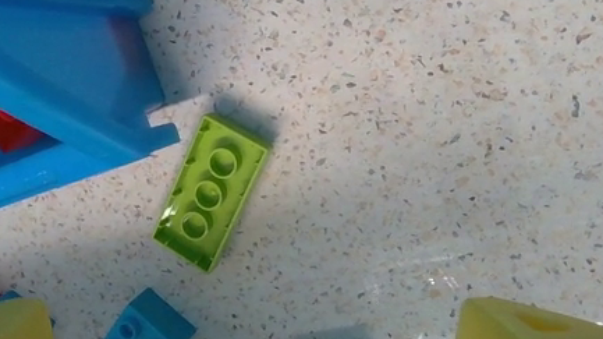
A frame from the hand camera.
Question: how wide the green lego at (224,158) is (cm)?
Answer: 3.1

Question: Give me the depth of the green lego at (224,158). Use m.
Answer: 0.234

